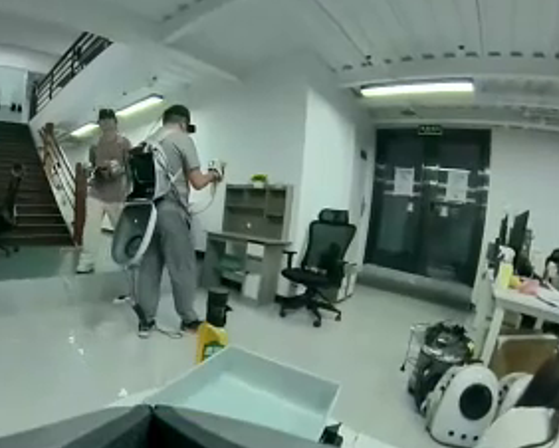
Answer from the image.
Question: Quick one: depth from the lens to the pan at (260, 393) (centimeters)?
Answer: 35.1 centimeters.

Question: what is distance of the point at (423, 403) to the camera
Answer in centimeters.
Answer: 157.8 centimeters.

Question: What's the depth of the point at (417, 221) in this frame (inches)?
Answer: 199.4 inches.

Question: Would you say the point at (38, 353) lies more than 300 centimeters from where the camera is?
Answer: No.

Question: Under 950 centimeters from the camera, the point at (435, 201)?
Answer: Yes.

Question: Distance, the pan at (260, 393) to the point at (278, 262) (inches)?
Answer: 113.7 inches.

